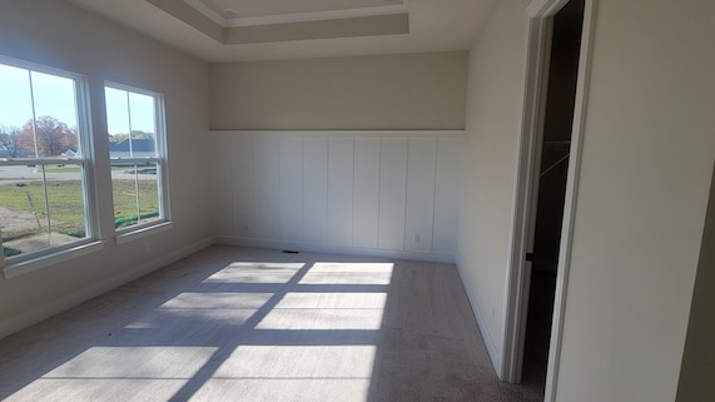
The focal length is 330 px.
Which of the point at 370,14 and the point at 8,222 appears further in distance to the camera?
the point at 370,14

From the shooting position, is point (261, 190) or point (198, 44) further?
point (261, 190)

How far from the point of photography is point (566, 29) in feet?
11.0

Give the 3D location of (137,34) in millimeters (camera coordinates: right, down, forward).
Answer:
(-2332, -1759, 3339)

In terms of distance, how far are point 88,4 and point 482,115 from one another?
3.59 metres

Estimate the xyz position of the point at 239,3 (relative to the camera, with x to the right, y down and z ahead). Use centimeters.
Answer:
(-117, -195, 316)

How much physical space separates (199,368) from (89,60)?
289 cm

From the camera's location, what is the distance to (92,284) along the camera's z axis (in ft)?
10.0

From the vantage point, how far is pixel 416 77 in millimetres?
4183

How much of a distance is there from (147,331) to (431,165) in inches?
135

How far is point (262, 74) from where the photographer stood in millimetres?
4521

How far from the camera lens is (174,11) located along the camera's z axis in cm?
294

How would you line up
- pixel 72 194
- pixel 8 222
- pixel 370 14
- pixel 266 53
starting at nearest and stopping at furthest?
pixel 8 222 → pixel 72 194 → pixel 370 14 → pixel 266 53

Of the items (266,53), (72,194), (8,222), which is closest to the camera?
(8,222)

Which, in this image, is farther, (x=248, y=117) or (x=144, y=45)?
(x=248, y=117)

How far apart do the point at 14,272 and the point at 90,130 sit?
1.33 metres

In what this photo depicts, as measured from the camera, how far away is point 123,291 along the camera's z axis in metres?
3.22

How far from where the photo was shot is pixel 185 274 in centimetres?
372

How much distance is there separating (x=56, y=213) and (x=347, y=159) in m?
3.07

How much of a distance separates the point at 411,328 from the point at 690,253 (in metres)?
2.26

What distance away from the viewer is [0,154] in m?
2.33

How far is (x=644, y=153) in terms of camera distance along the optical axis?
89 centimetres

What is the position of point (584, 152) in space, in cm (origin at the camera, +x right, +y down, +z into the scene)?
(79, -17, 120)
